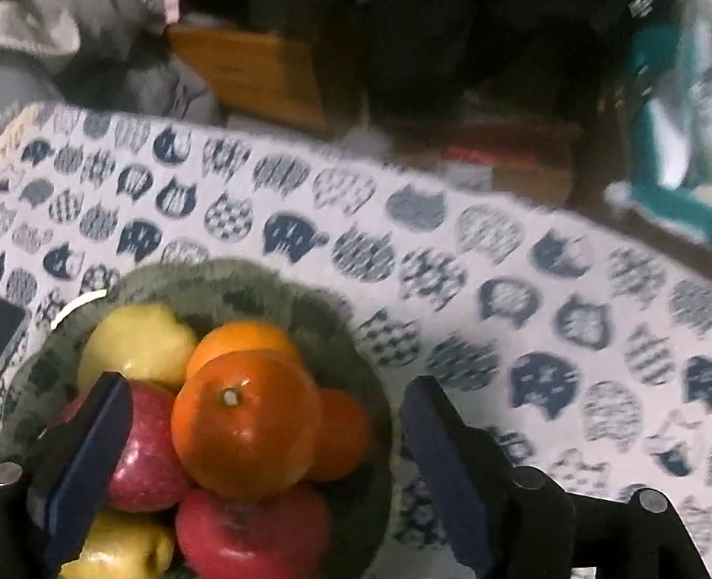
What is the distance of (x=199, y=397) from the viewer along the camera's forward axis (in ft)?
0.568

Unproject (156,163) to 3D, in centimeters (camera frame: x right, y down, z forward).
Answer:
(-16.6, -10.7, 36.1)

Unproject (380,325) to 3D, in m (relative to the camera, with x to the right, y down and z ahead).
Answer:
(0.015, 0.022, 0.292)

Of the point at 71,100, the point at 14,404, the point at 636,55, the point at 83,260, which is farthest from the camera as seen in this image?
the point at 71,100

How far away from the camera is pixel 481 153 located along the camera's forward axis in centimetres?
67.4

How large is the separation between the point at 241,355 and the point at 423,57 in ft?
1.278

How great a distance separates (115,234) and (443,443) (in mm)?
343

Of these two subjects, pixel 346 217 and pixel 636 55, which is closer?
pixel 346 217

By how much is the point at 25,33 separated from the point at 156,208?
0.308 meters

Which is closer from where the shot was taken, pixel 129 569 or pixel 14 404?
pixel 129 569

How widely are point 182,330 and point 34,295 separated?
0.607ft

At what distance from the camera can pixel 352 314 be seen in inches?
11.77

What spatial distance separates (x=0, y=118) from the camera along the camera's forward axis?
401 mm

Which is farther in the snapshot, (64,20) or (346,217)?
(64,20)

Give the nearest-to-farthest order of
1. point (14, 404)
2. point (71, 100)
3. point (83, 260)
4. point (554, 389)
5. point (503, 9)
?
point (554, 389) < point (14, 404) < point (83, 260) < point (503, 9) < point (71, 100)

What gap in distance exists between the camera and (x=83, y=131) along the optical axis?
0.385 meters

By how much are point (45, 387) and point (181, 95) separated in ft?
2.225

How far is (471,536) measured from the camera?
0.240 feet

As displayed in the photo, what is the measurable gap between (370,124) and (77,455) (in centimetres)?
84.6

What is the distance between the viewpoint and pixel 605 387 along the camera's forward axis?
240mm

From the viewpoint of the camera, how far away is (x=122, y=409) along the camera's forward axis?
99 mm

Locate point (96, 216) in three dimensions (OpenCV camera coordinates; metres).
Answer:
(-0.222, -0.063, 0.357)

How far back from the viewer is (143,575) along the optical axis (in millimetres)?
188
